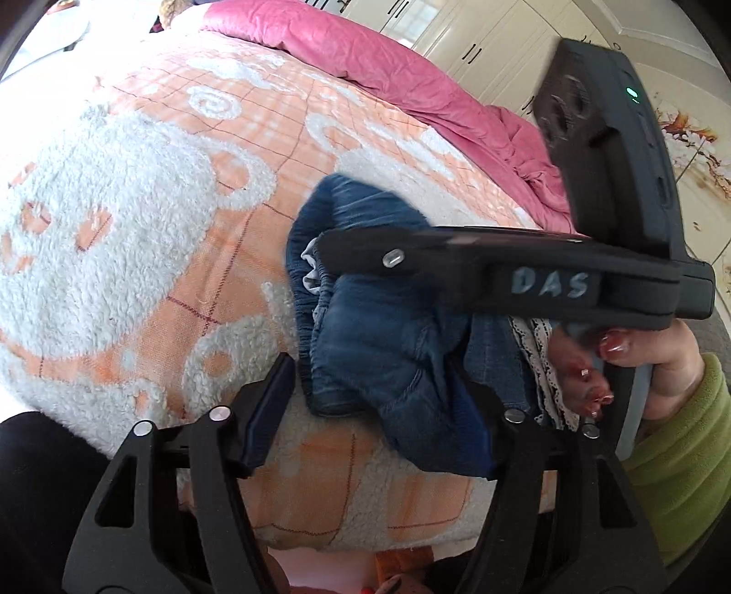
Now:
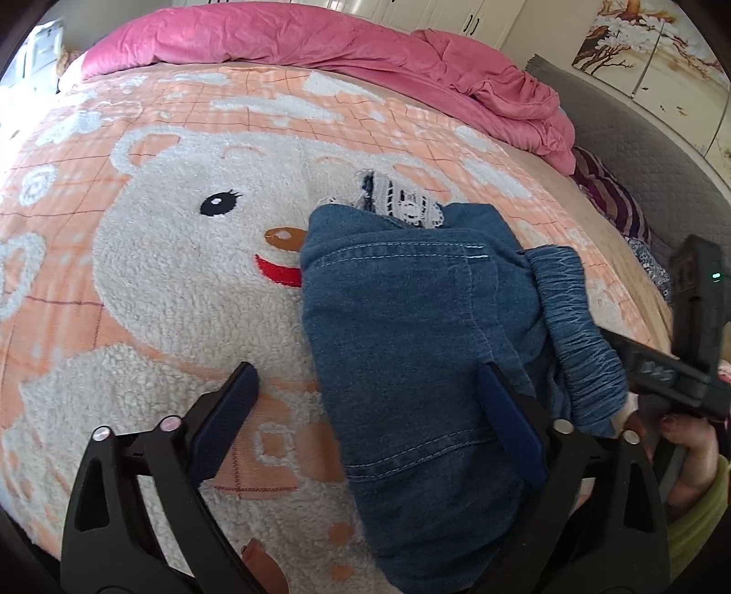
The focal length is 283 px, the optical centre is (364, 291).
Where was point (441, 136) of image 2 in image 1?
[510, 214]
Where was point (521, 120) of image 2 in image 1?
[559, 212]
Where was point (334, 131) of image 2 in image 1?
[455, 189]
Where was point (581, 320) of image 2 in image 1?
moved
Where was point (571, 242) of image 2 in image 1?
hidden
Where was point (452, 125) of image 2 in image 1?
[512, 205]
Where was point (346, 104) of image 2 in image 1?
[453, 166]
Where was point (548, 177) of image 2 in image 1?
hidden
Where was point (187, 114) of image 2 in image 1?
[351, 123]
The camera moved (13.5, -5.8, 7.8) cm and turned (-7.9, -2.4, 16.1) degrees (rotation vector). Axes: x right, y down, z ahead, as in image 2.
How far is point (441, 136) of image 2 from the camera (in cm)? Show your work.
In image 1: (510, 214)
Lens distortion: too large to triangulate
Estimated depth: about 41.4 cm
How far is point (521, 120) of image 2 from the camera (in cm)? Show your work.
In image 1: (559, 212)
Lens distortion: too large to triangulate
Estimated depth: about 66.2 cm
